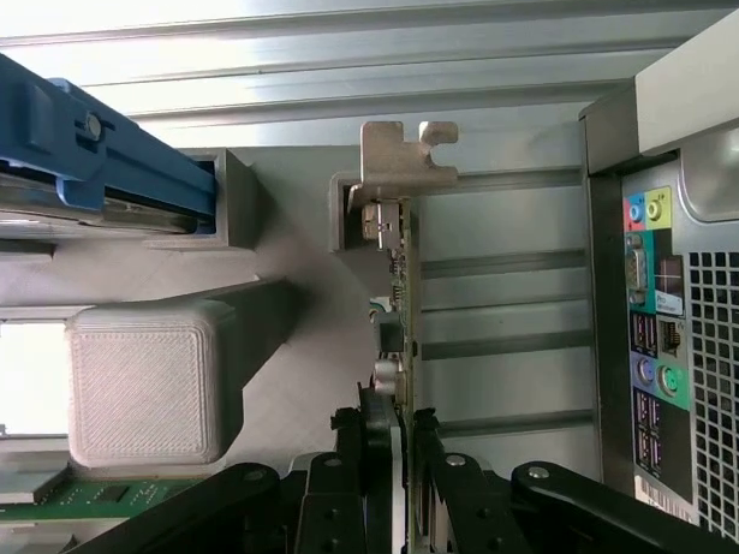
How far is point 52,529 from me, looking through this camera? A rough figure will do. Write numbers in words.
Two hundred twenty-four millimetres
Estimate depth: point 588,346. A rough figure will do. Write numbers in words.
Two hundred thirty-one millimetres
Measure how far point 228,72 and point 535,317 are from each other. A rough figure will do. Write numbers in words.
One hundred eighty-nine millimetres
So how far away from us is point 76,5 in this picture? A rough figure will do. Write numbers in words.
Two hundred twenty-two millimetres
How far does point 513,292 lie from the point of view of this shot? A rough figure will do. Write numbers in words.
Two hundred thirty millimetres
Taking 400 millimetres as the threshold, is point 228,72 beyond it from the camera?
No
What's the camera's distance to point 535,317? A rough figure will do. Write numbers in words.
Two hundred thirty-one millimetres
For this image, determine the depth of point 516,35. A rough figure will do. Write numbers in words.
Two hundred twenty-five millimetres
